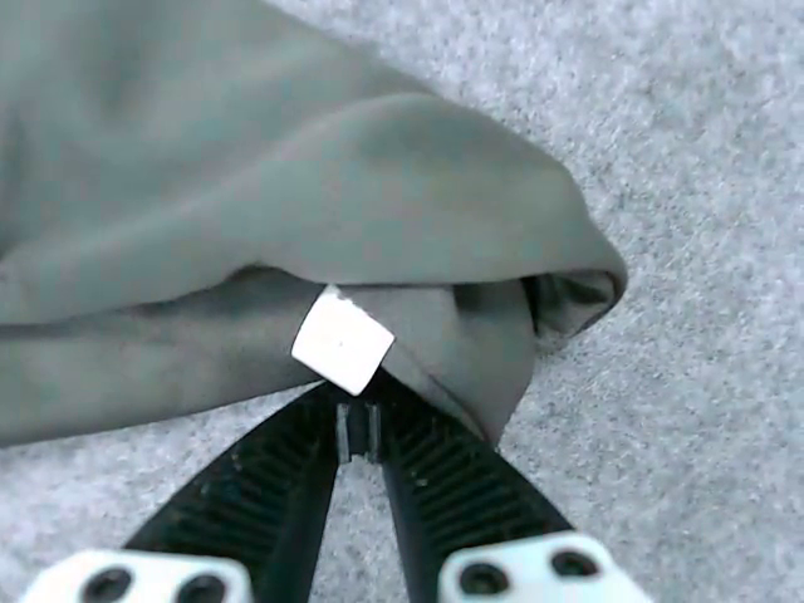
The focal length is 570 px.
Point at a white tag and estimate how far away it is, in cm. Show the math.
Position in the image: (341, 338)
Opposite edges: (306, 317), (379, 365)
Size in the image = √((379 - 306)² + (365 - 317)²) = 87 px
Actual size ≈ 2.1 cm
Depth = focal length × actual size / size in the image = 570 × 2.1 / 87 = 13.8 cm
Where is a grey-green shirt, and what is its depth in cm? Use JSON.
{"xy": [251, 189], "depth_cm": 12.1}
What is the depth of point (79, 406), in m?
0.142
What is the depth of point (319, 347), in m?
0.138
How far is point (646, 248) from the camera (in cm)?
14.1
